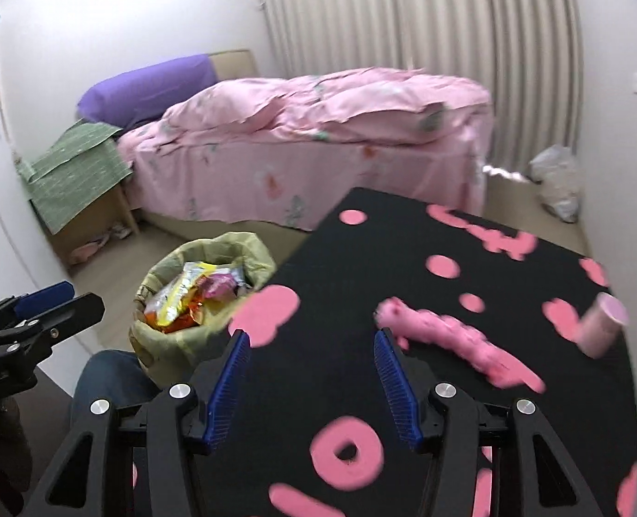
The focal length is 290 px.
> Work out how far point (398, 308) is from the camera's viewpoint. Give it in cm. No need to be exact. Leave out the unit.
26
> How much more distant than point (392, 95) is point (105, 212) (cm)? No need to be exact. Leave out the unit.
109
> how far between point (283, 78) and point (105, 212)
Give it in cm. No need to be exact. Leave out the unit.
211
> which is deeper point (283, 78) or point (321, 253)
point (283, 78)
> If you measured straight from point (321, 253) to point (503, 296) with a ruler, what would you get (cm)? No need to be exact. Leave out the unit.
25
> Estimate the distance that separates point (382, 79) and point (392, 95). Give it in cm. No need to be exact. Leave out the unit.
77
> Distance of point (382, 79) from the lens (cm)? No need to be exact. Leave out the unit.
107
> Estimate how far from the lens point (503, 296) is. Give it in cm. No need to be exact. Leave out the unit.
31
